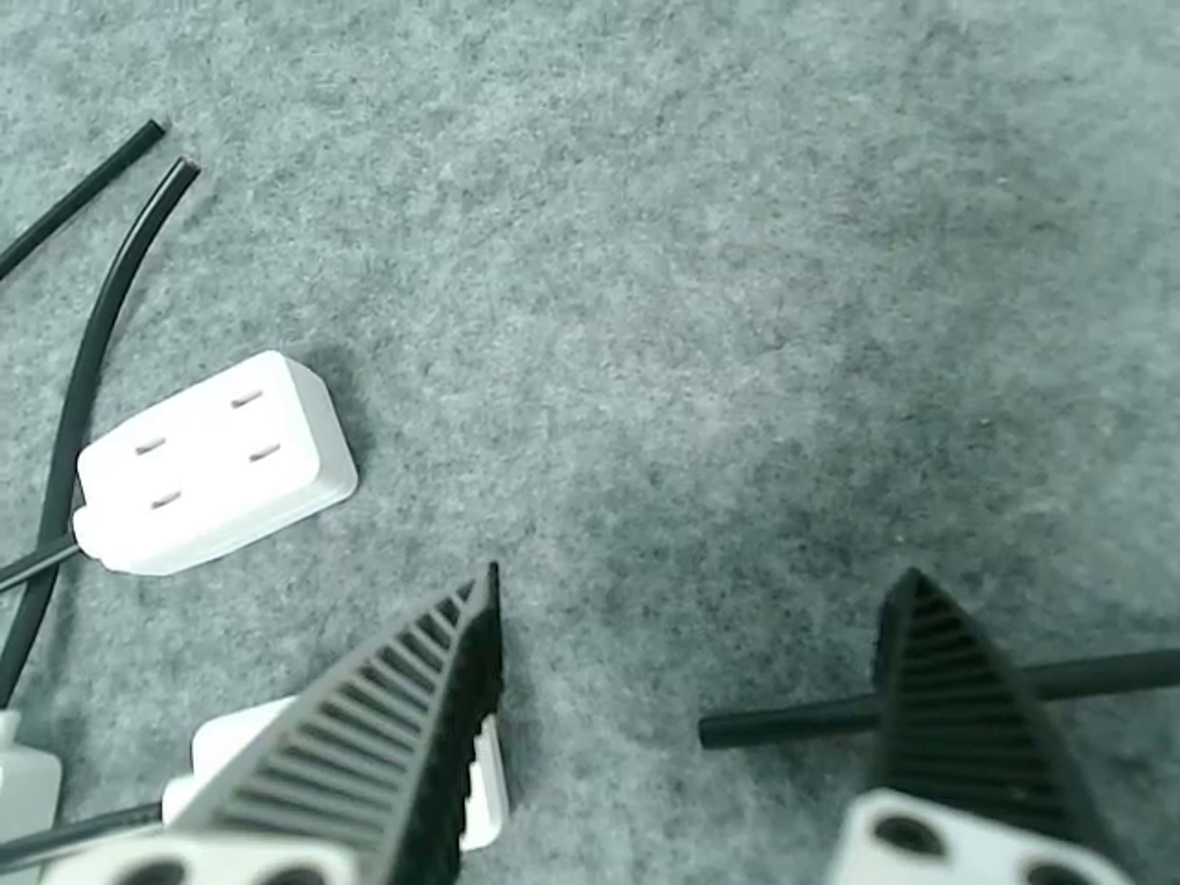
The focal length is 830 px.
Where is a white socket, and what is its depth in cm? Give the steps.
Location: (212, 463)
Endpoints: (74, 534), (334, 411)
Size in pixels = √((334 − 74)² + (534 − 411)²) = 288 px
Actual size ≈ 5.7 cm
Distance = focal length × actual size / size in pixels = 830 × 5.7 / 288 = 16.4 cm
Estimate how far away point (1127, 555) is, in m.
0.141
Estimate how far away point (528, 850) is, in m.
0.150
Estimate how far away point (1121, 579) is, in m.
0.140
